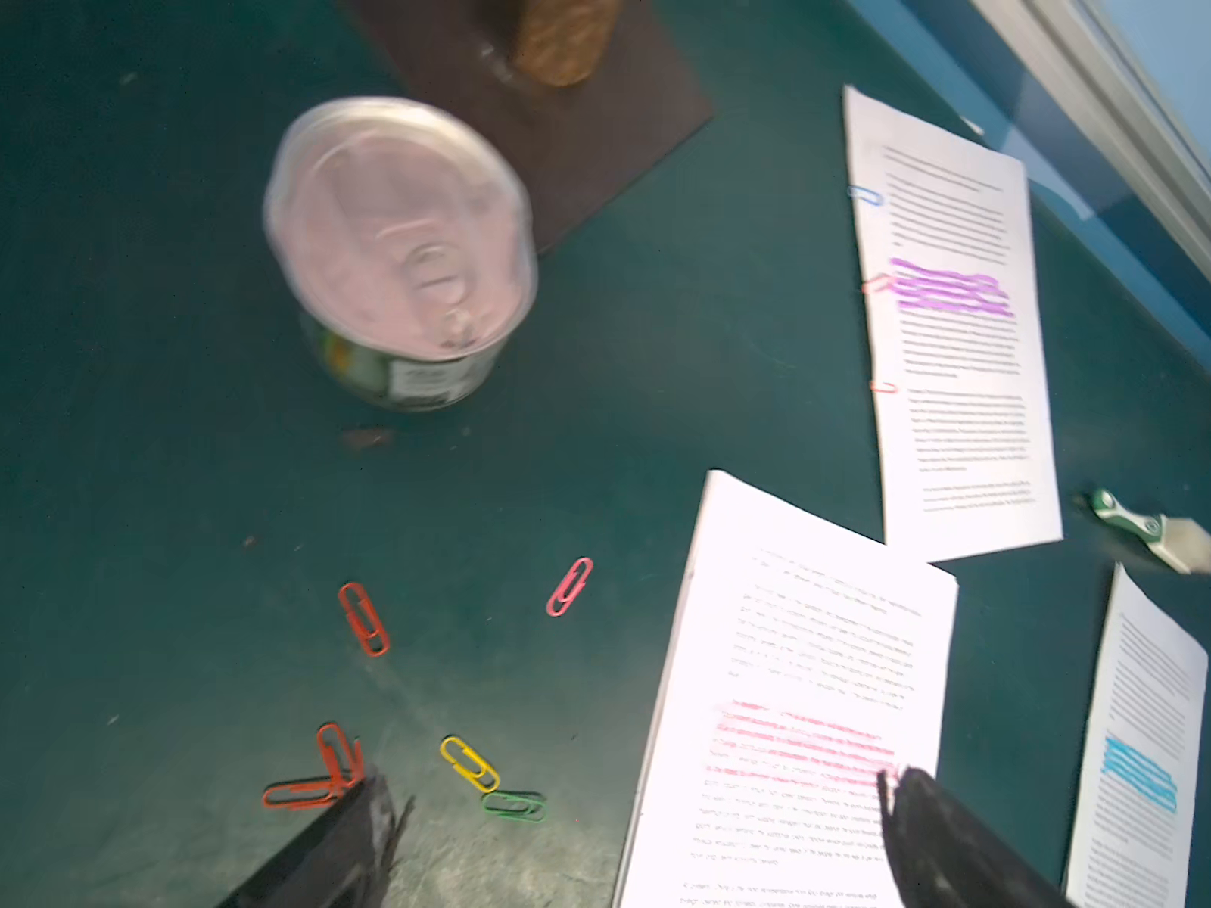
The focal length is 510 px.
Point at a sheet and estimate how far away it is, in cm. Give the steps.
Pixel: (941, 200)
Endpoints: (932, 125), (975, 553)
Span in pixels = sqrt((975 - 932)^2 + (553 - 125)^2) = 430 px
True span ≈ 29.7 cm
Distance from the camera = focal length * true span / span in pixels = 510 * 29.7 / 430 = 35.2 cm
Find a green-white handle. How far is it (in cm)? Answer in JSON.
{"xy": [1108, 508], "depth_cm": 42.5}
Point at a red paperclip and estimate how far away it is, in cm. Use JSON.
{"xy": [563, 597], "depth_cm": 22.9}
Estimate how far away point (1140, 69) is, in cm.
35.1
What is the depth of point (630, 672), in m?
0.242
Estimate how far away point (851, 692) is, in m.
0.301
